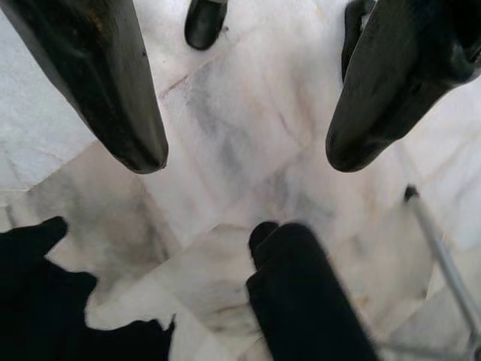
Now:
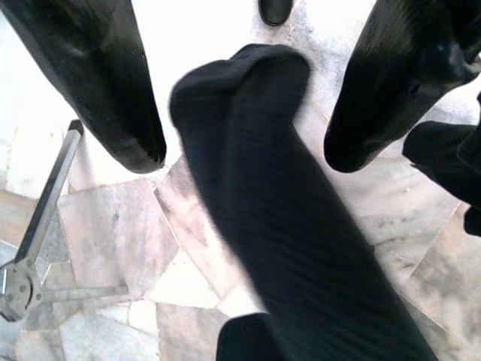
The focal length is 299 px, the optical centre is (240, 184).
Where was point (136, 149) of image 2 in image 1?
on the gripper
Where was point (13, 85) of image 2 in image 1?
out of view
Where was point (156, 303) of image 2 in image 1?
out of view
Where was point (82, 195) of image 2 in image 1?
out of view
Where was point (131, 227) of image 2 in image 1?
out of view
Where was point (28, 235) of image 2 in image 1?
out of view
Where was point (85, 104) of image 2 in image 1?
on the gripper
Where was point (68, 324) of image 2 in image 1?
out of view
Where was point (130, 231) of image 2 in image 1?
out of view
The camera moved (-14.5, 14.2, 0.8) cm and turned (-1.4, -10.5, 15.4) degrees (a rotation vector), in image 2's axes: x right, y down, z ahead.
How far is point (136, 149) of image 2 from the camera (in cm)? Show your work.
Same point in image 1: it moves with the camera, so can't triangulate
Depth by eye ≈ 7.8 cm
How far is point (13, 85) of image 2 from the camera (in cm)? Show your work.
Same point in image 1: out of view, so can't triangulate
Depth by eye ≈ 68.3 cm
